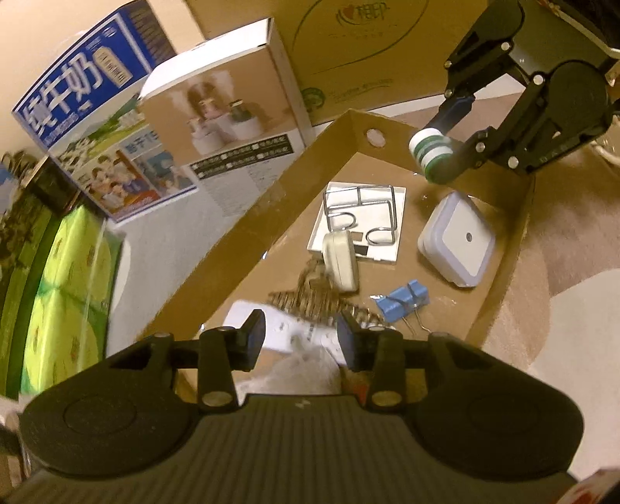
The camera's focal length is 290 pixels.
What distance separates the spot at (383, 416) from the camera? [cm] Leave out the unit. 5.4
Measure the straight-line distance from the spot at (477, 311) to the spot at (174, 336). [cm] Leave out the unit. 26.9
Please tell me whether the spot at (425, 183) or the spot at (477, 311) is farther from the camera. spot at (425, 183)
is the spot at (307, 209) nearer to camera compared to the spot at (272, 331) No
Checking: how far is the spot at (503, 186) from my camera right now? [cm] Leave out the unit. 22.2
